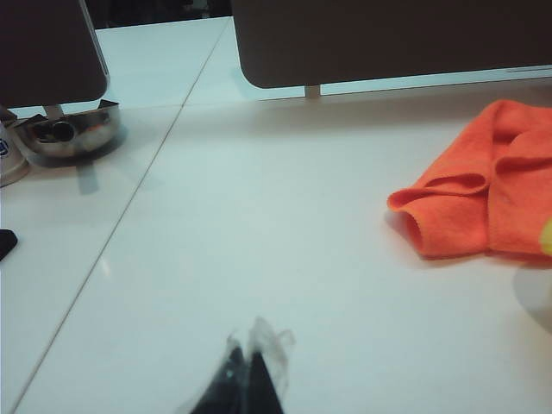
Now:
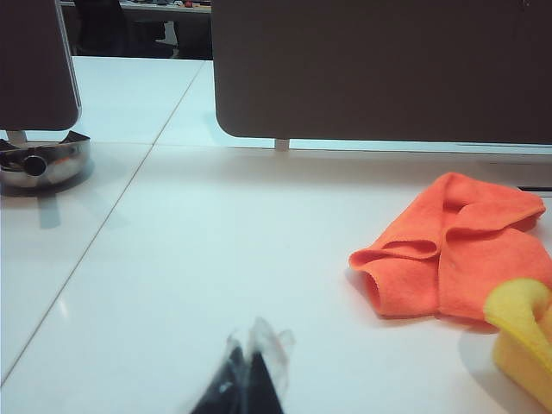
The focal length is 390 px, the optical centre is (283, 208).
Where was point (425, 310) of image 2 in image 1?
[474, 248]
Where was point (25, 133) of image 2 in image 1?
[61, 107]
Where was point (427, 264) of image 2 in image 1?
[475, 199]
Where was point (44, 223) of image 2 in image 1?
[83, 189]
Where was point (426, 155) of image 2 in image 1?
[473, 86]
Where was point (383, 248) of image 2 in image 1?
[425, 187]
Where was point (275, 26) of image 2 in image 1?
out of view
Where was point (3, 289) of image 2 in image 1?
[49, 253]
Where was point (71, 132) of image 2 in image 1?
[102, 101]
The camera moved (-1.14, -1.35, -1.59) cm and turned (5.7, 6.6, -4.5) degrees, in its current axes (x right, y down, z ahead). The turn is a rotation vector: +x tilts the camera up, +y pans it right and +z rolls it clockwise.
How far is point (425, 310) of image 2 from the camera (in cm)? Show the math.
Match in image 1: (474, 248)
Lens distortion: small
Corrected for the turn = (474, 248) rotated by (-5.7, -6.6, 4.5) degrees = (419, 298)
Shift in y = 298 - 310 = -12 px
Pixels from centre = 298 - 208 = 90 px
Depth = (focal length * move down - pixels from centre * move ahead) / shift = (390 * (-1.35) - 90 * (-1.59)) / (-12) = (-526.5 - (-143.1)) / (-12) = -383.4 / (-12) = 31.9 cm
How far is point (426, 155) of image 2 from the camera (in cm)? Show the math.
Match in image 1: (473, 86)
Lens distortion: small
Corrected for the turn = (473, 86) rotated by (-5.7, -6.6, 4.5) degrees = (423, 145)
Shift in y = 145 - 155 = -10 px
Pixels from centre = 145 - 208 = -63 px
Depth = (focal length * move down - pixels from centre * move ahead) / shift = (390 * (-1.35) - (-63) * (-1.59)) / (-10) = (-526.5 - 100.17) / (-10) = -626.67 / (-10) = 62.7 cm
